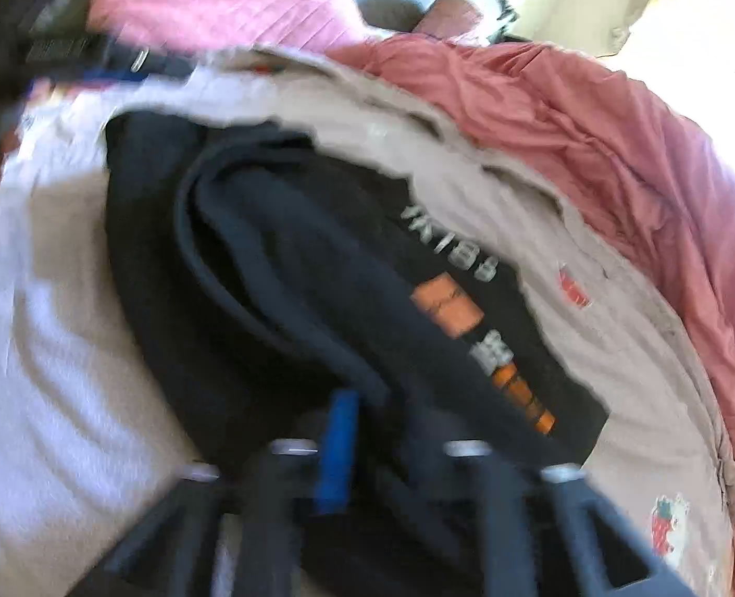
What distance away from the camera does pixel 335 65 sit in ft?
1.380

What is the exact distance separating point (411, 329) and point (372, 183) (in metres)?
0.177

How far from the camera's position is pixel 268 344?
12.3cm

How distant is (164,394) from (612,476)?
0.307 m

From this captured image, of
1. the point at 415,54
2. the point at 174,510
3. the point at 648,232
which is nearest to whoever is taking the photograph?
the point at 174,510

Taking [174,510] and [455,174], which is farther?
[455,174]

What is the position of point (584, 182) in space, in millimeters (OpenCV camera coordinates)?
(357, -196, 414)

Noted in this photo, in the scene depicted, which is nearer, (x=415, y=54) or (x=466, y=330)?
(x=466, y=330)

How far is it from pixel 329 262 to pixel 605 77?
0.586m

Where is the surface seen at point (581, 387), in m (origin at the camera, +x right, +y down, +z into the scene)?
(0.164, 0.068, 0.198)

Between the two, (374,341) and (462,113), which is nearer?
(374,341)

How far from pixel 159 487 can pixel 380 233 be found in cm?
19.3

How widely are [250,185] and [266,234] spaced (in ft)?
0.131

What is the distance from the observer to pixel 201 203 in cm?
14.6

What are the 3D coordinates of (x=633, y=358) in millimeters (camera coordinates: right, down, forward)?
(301, 66, 265)

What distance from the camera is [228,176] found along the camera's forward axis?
0.551ft

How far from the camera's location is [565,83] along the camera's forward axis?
386 millimetres

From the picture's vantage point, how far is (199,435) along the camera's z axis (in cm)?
11.2

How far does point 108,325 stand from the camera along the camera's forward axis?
0.403 feet

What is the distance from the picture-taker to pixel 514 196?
39.3 cm

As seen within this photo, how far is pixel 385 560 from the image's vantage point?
91 millimetres

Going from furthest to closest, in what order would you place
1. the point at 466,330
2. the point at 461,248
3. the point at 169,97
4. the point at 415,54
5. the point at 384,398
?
the point at 415,54, the point at 169,97, the point at 461,248, the point at 466,330, the point at 384,398

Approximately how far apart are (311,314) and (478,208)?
0.260 metres
